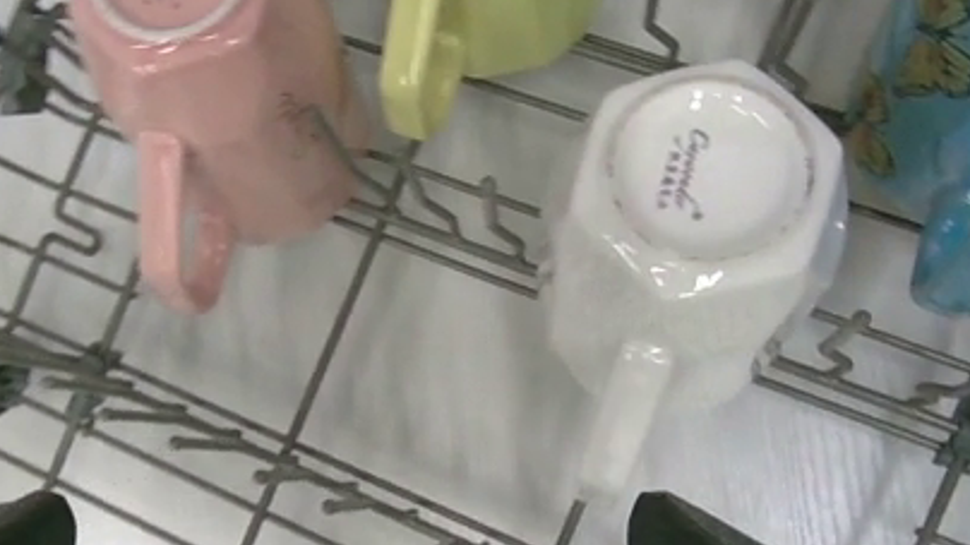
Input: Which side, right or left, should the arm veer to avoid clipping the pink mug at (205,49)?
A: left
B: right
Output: B
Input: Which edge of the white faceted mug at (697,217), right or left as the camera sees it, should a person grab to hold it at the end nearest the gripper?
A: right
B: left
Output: B
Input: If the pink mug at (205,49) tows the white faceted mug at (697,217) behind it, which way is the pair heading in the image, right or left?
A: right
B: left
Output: B
